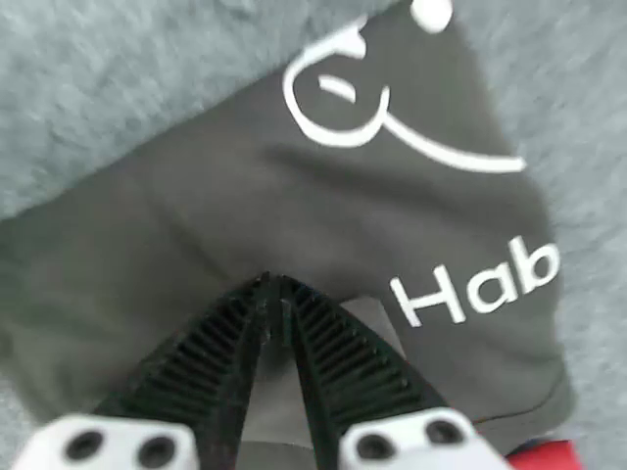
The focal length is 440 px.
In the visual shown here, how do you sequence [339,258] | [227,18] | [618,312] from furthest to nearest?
[618,312] → [339,258] → [227,18]

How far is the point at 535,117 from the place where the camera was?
0.478 feet

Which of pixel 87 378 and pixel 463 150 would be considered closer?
pixel 463 150

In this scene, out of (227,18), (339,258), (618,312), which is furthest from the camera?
(618,312)

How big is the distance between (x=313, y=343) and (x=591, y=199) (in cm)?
11.8

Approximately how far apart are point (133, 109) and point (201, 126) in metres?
0.023

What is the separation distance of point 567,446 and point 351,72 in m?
0.183

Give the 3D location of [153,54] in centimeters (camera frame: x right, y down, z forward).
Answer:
(-4.6, -5.2, 13.4)

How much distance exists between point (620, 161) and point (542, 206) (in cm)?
3.0

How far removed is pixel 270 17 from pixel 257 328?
0.090 metres

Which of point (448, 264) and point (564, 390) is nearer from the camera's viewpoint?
point (448, 264)

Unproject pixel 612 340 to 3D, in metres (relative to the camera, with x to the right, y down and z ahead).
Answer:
(0.126, 0.046, 0.184)

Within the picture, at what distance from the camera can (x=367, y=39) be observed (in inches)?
5.09

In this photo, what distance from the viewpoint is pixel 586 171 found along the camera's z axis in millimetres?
154

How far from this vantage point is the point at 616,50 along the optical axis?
13.9 cm

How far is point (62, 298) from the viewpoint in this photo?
158 mm

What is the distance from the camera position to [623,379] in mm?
193

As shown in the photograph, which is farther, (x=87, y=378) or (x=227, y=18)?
(x=87, y=378)

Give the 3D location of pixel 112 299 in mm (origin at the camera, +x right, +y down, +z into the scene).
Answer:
(-70, 25, 159)

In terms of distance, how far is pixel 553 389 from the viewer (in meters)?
0.184

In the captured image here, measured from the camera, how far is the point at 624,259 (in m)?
0.169

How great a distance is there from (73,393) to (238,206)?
10.2 centimetres

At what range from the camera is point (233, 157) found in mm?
137
